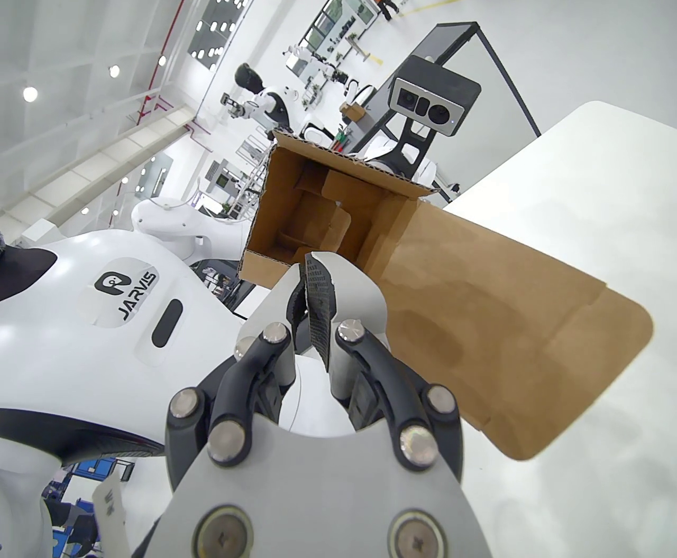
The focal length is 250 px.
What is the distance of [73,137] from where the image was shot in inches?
165.67

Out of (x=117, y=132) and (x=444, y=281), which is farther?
(x=117, y=132)

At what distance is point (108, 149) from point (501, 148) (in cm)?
671.0

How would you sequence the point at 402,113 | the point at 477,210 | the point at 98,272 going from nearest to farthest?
the point at 402,113 → the point at 98,272 → the point at 477,210

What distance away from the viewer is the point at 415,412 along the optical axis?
61 millimetres

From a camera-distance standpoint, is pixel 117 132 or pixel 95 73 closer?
pixel 95 73

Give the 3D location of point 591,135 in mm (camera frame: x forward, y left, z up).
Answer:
(487, -547, 279)

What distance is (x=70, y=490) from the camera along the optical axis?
9.815 feet

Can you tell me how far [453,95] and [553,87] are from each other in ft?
6.81

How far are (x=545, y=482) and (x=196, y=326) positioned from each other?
517 mm

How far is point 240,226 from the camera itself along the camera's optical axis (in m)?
0.55

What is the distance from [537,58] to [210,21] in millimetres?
6719

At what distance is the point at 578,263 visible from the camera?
1.326 feet

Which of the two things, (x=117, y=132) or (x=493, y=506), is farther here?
(x=117, y=132)

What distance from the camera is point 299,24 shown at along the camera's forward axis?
206.58 inches

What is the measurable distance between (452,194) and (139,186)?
23.240 feet

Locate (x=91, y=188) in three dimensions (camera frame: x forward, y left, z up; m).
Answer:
(4.285, 4.261, 1.389)

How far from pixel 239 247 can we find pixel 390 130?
2.213 ft

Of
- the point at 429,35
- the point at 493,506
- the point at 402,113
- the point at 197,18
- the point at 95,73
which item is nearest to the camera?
the point at 402,113

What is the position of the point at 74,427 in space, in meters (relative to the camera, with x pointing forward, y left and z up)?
(0.231, 0.256, -0.160)

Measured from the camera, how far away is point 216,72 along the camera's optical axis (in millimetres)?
5757

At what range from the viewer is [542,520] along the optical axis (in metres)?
0.28

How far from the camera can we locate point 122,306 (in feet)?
0.91
